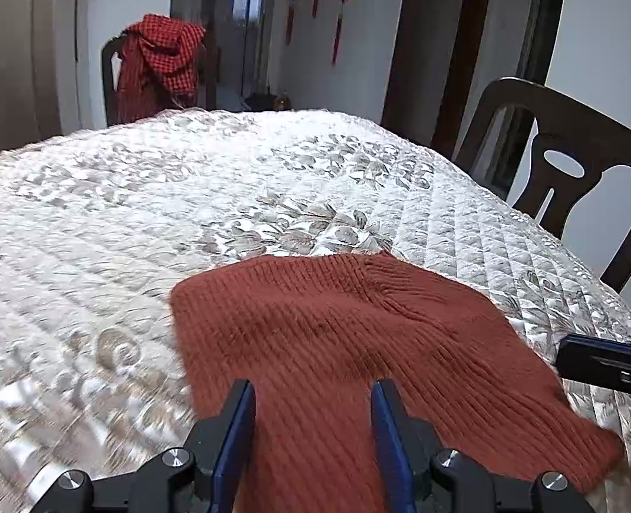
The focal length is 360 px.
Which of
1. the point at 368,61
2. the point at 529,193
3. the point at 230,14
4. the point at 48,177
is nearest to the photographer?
the point at 48,177

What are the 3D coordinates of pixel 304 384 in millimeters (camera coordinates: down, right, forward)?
(49, -4, 134)

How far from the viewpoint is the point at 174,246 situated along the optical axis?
0.270 m

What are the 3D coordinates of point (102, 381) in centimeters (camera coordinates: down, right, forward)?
(6.5, -11.6, 16.4)

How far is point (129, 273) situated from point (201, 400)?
14.2 centimetres

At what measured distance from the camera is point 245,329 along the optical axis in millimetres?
158

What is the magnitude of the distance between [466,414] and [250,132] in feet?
1.626

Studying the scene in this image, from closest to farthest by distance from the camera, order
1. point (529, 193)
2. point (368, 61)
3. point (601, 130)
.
point (601, 130) < point (529, 193) < point (368, 61)

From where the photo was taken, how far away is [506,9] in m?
2.042

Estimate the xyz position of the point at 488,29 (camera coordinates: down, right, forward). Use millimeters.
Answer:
(-1844, 1353, 2239)

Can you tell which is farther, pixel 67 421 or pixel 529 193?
pixel 529 193

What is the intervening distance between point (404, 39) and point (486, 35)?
2.475ft

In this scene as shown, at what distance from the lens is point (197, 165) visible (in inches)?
15.83

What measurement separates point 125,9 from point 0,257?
5.694 feet

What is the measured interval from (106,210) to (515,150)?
2.973 m

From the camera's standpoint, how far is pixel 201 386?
142 mm

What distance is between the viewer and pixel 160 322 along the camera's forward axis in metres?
0.206

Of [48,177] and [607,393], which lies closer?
[607,393]

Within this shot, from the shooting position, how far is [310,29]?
8.642 ft

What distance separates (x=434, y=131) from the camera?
294.6 centimetres

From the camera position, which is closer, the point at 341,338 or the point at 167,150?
the point at 341,338

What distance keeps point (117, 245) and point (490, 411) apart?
11.03 inches

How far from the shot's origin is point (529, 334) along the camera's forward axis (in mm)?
235
